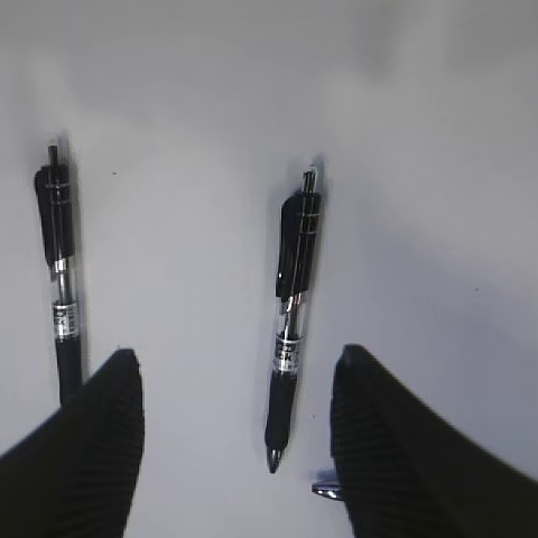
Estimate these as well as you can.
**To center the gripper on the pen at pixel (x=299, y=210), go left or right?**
Right

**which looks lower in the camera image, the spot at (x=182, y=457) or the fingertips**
The spot at (x=182, y=457)

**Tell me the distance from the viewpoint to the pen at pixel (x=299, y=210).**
About 227 mm

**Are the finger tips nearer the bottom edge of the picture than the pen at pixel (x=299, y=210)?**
Yes

